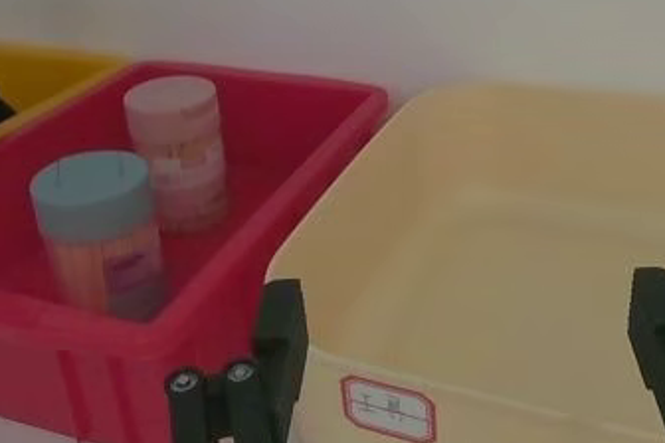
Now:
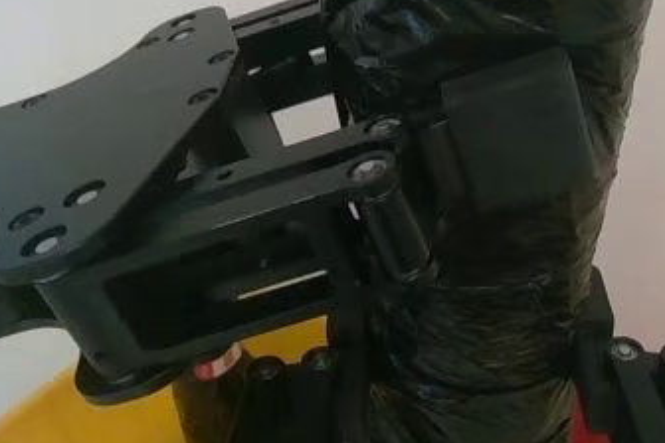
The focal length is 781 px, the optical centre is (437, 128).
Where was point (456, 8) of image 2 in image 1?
moved
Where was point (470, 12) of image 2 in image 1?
moved
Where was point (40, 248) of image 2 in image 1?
on the gripper
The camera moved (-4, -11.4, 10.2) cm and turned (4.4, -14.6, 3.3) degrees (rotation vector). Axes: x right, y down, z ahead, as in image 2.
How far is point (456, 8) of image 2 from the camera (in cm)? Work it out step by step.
In image 1: it moved, so can't triangulate
Depth by eye ≈ 10.6 cm
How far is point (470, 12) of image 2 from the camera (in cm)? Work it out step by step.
In image 1: it moved, so can't triangulate
Depth by eye ≈ 10.7 cm
